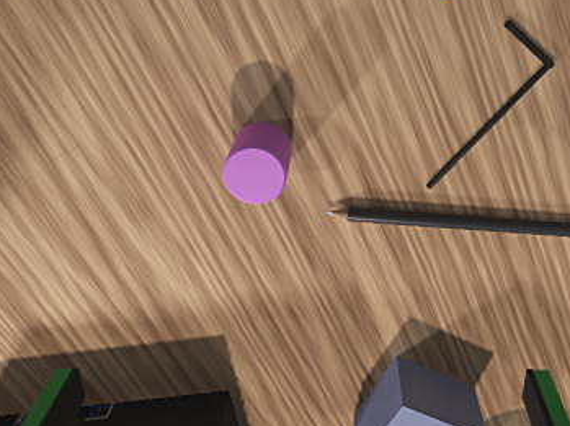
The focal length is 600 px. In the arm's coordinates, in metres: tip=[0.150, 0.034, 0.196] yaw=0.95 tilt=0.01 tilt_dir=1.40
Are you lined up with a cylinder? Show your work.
Cylinder: pixel (258, 164)
Where the gripper would land: (323, 145)
Error right in the image ~ -0.025 m
Error up in the image ~ 0.003 m
Image right, in the arm's axes = (cos(yaw), sin(yaw)) = (cos(0.95), sin(0.95)) = (0.582, 0.813)
Image up, in the arm's axes = (-sin(yaw), cos(yaw)) = (-0.813, 0.582)
Move = error right * image right + error up * image up = -0.025 * (0.582, 0.813) + 0.003 * (-0.813, 0.582) = (-0.017, -0.019) m
Target = tip + move = (0.150, 0.034) + (-0.017, -0.019) = (0.133, 0.015) m
Distance to move = sqrt((-0.017)**2 + (-0.019)**2) = 0.025 m
Lined up (within 0.02 m)? 0.025 >= 0.02, so no
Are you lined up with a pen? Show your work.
Pen: pixel (479, 222)
Where the gripper would land: (323, 145)
Error right in the image ~ 0.075 m
Error up in the image ~ -0.038 m
Image right, in the arm's axes = (cos(yaw), sin(yaw)) = (cos(0.95), sin(0.95)) = (0.582, 0.813)
Image up, in the arm's axes = (-sin(yaw), cos(yaw)) = (-0.813, 0.582)
Move = error right * image right + error up * image up = 0.075 * (0.582, 0.813) + (-0.038) * (-0.813, 0.582) = (0.075, 0.039) m
Target = tip + move = (0.150, 0.034) + (0.075, 0.039) = (0.225, 0.073) m
Distance to move = sqrt(0.075**2 + 0.039**2) = 0.085 m
Lined up (within 0.02 m)? 0.085 >= 0.02, so no
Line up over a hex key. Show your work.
Hex key: pixel (507, 106)
Where the gripper would land: (323, 145)
Error right in the image ~ 0.082 m
Error up in the image ~ 0.019 m
Image right, in the arm's axes = (cos(yaw), sin(yaw)) = (cos(0.95), sin(0.95)) = (0.582, 0.813)
Image up, in the arm's axes = (-sin(yaw), cos(yaw)) = (-0.813, 0.582)
Move = error right * image right + error up * image up = 0.082 * (0.582, 0.813) + 0.019 * (-0.813, 0.582) = (0.032, 0.078) m
Target = tip + move = (0.150, 0.034) + (0.032, 0.078) = (0.182, 0.112) m
Distance to move = sqrt(0.032**2 + 0.078**2) = 0.084 m
Lined up before moving (within 0.02 m)? 0.084 >= 0.02, so no
